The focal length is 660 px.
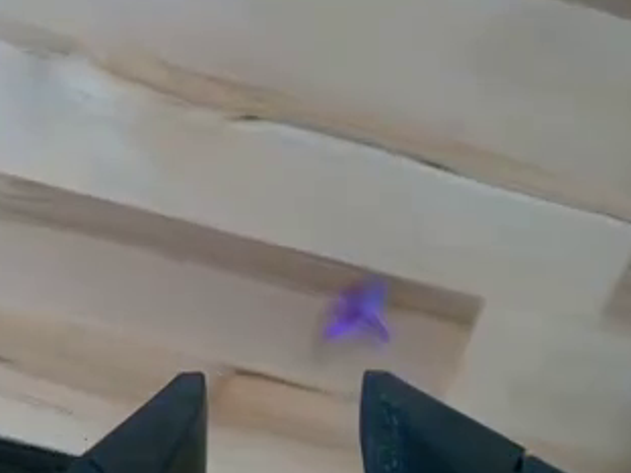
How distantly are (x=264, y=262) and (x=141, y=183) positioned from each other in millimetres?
46

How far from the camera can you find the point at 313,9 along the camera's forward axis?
0.625 ft

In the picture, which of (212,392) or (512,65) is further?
(212,392)

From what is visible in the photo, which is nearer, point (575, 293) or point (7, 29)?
point (7, 29)

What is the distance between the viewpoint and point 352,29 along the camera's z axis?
7.60 inches

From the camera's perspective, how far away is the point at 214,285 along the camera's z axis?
0.695 feet

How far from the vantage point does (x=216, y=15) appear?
188mm

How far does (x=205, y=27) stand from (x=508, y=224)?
0.109 m

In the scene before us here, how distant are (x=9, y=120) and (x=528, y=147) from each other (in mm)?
155

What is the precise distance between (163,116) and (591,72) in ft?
0.406

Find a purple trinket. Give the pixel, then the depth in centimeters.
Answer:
[358,313], 21.9 centimeters

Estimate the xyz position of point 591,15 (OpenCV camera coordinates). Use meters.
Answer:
(0.075, -0.061, 0.199)

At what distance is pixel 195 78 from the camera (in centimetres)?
19.2

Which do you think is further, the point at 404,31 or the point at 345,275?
the point at 345,275

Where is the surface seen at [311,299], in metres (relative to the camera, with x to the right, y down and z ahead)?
(-0.002, 0.021, 0.217)

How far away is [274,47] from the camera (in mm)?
192

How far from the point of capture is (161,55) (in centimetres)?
19.0

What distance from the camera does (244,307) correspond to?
8.48 inches
